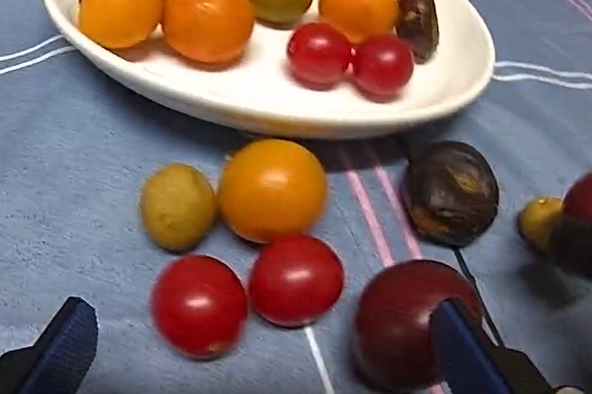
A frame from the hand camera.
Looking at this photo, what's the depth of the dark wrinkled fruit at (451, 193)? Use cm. 17
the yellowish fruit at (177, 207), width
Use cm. 3
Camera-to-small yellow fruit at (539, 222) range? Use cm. 18
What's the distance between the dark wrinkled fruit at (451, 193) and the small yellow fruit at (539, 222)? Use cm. 5
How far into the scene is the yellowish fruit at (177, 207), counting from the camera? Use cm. 15
